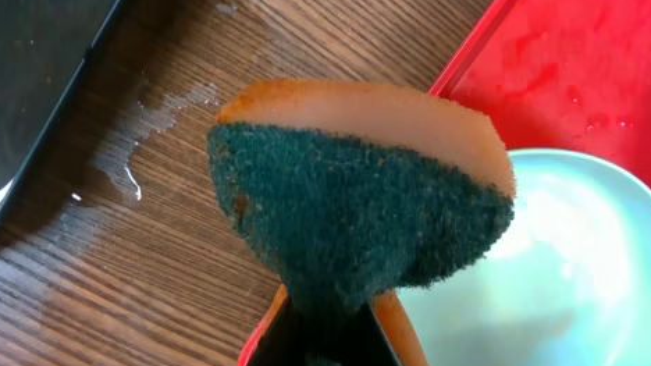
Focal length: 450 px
Q1. How far off is the tilted plate at <577, 269> from the green-and-orange sponge at <355, 199>?
A1. about 19.8 centimeters

Q2. So is the green-and-orange sponge at <355, 199> further from the camera than 3 centimeters, would you say? (yes/no)
A2. yes

Q3. Which is at less depth: the spot at pixel <20, 78> or the tilted plate at <577, 269>?
A3. the spot at pixel <20, 78>

Q4. Which one is more in the foreground, the spot at pixel <525, 284> or the spot at pixel <566, 156>?
A4. the spot at pixel <566, 156>

Q5. Which one is more distant from the lens: the spot at pixel <646, 180> or the spot at pixel <320, 189>?
A5. the spot at pixel <646, 180>

Q6. Would you say the spot at pixel <591, 64> sits under 9.7 centimeters away from the camera? (yes/no)
A6. no

